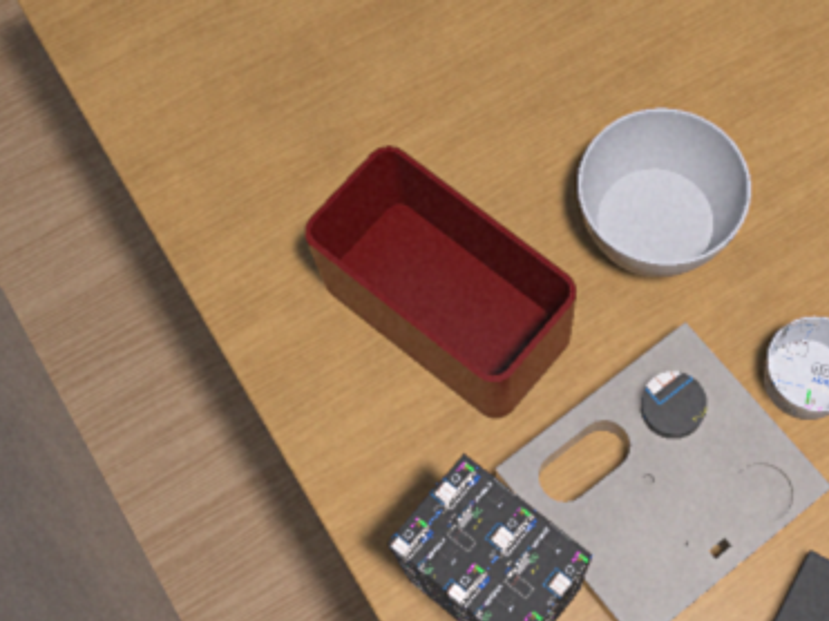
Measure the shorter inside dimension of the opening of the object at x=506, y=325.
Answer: ~10.3 centimeters.
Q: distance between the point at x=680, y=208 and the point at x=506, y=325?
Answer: ~19.5 centimeters.
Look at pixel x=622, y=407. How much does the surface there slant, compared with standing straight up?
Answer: ~90°.
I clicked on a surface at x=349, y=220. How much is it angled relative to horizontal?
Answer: ~90°.
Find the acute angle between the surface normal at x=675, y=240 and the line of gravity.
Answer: ~0°.
